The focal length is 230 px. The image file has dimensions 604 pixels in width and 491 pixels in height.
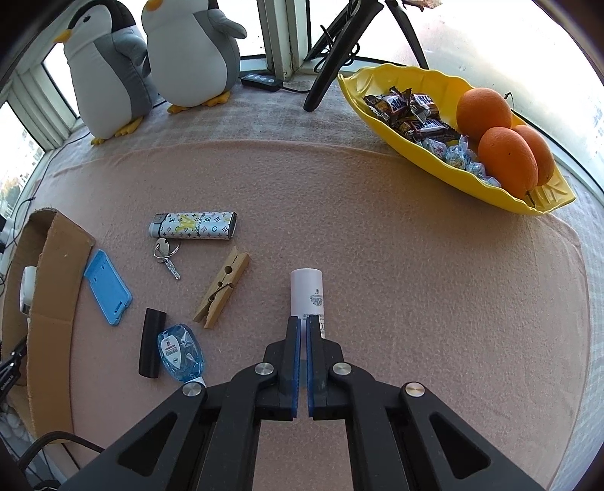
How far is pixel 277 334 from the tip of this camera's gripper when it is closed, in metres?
0.026

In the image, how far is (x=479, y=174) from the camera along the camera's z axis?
15.0cm

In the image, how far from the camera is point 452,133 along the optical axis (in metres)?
0.184

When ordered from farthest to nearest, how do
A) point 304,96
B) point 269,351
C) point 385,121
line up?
1. point 304,96
2. point 385,121
3. point 269,351

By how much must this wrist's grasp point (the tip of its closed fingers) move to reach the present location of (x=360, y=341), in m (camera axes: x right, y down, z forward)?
(0.036, 0.014, 0.011)

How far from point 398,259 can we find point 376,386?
10.8 cm

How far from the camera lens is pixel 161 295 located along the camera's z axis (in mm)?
159

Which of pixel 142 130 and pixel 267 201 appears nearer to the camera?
pixel 267 201

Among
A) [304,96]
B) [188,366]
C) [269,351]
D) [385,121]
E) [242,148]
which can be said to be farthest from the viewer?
[304,96]

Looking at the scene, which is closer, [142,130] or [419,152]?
[419,152]

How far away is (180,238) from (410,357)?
0.631 feet

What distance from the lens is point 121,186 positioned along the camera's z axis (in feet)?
0.683

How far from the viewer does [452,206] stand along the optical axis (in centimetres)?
17.2

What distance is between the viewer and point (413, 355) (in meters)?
0.134

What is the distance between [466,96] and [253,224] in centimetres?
27.3

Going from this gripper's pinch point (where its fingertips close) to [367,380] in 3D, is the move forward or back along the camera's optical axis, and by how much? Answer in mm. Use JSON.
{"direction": "back", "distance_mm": 57}

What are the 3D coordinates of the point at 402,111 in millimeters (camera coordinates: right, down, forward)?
(98, -149, 180)

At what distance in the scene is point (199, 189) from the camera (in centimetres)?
19.2

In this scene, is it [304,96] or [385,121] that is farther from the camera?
[304,96]

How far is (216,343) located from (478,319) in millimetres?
193

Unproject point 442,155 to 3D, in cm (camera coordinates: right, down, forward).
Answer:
(12.7, -9.7, 16.8)

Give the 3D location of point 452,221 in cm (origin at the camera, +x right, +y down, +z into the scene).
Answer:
(12.7, -3.5, 16.7)

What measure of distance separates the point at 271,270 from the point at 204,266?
5.3cm

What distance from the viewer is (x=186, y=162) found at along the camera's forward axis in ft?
0.682

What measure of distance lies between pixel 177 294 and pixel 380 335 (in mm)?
149

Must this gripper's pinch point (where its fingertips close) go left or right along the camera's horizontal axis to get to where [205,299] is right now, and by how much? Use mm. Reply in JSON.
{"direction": "left", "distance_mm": 65}

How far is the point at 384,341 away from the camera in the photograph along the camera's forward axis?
139 mm
